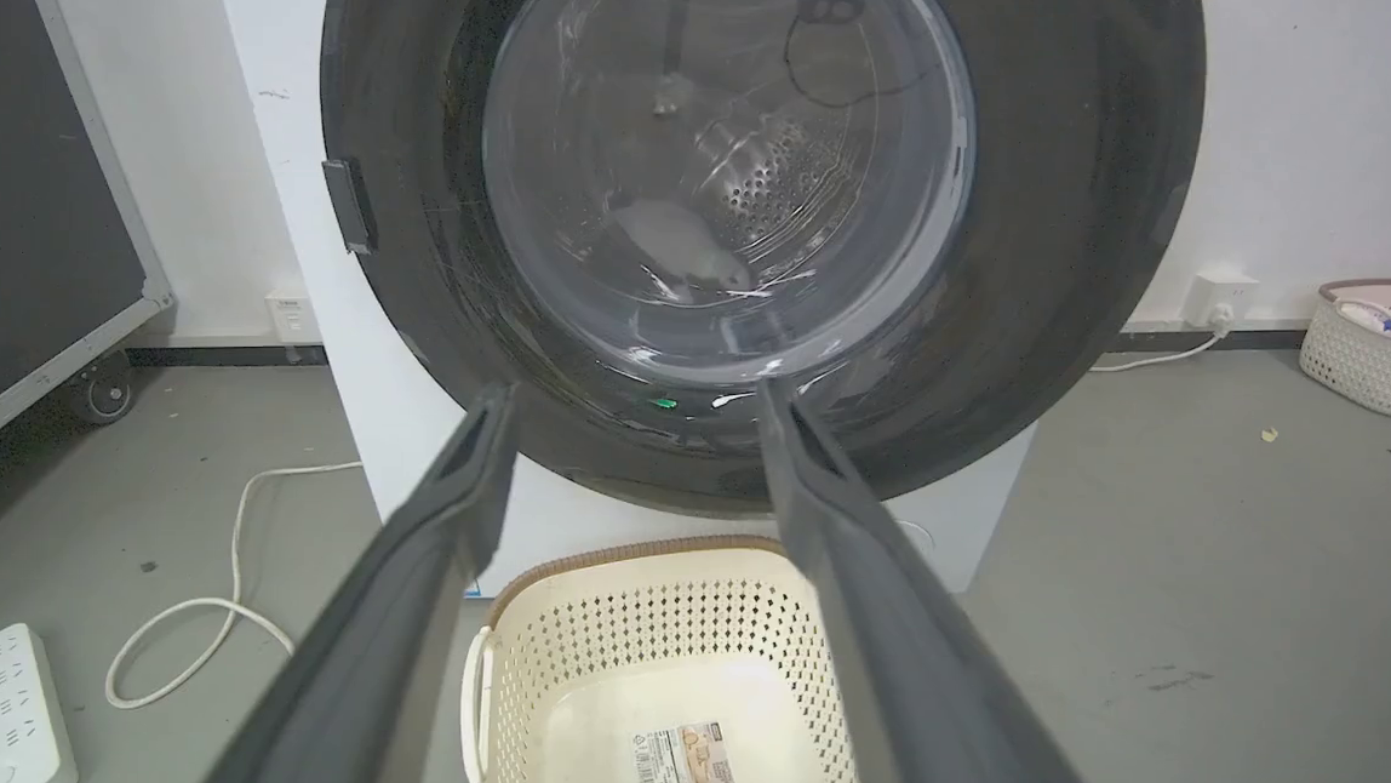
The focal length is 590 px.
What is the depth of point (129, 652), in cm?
63.6
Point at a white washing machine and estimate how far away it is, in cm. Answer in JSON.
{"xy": [733, 161], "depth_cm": 44.1}
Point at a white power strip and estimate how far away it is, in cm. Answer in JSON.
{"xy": [6, 771], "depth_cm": 49.5}
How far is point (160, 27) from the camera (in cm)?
84.5
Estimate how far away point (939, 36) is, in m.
0.36
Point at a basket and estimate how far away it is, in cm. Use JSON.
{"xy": [647, 676], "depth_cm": 59.4}
